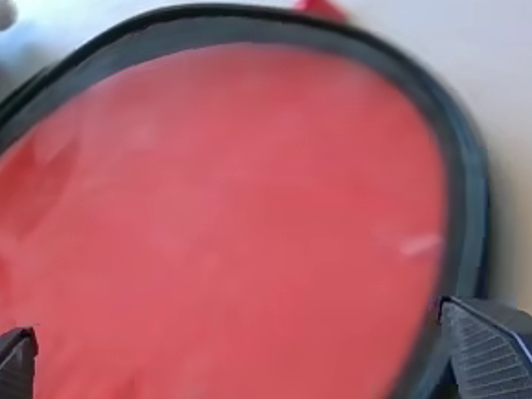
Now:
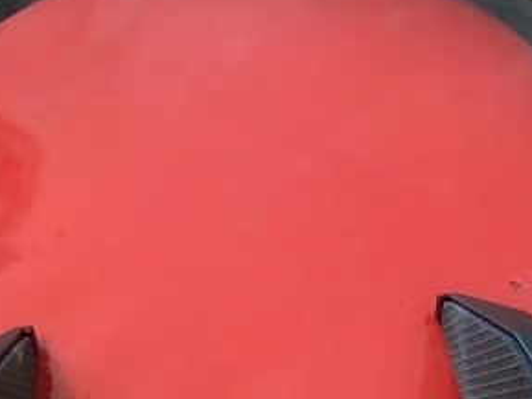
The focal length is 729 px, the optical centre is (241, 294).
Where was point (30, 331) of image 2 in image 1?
on the gripper
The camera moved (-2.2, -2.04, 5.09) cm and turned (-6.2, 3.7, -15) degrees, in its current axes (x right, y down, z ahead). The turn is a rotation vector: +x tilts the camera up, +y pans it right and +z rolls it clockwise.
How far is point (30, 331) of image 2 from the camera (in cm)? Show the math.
Match in image 1: it moves with the camera, so can't triangulate
Depth by eye ≈ 12.3 cm
